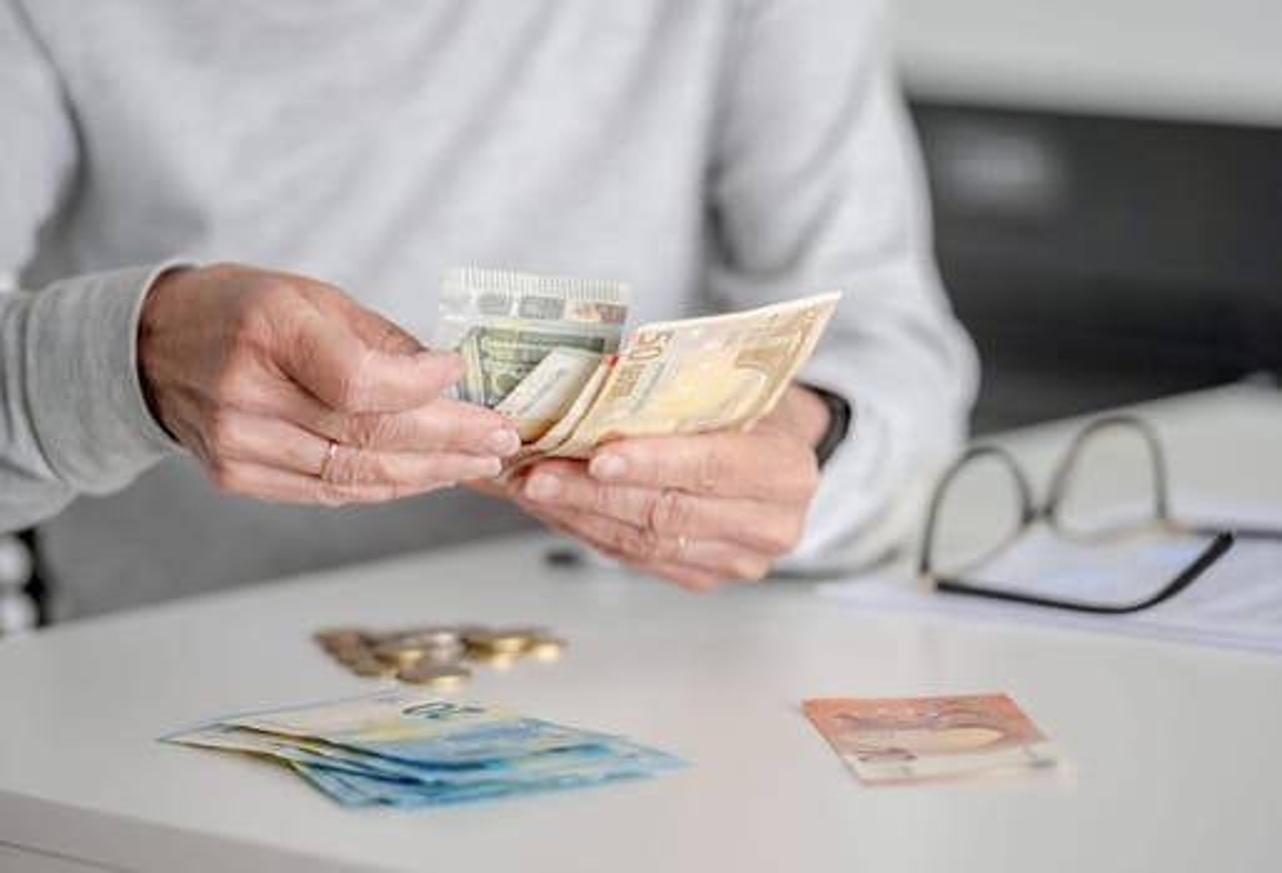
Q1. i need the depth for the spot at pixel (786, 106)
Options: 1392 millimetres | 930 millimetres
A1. 1392 millimetres

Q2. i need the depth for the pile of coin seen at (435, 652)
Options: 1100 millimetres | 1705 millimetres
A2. 1100 millimetres

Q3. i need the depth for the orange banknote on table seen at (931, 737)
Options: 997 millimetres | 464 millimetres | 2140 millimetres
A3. 997 millimetres

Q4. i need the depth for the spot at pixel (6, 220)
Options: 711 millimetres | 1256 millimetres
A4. 1256 millimetres

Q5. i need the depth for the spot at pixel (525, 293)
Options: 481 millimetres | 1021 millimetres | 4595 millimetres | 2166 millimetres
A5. 1021 millimetres

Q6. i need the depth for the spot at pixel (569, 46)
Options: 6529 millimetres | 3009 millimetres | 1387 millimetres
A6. 1387 millimetres

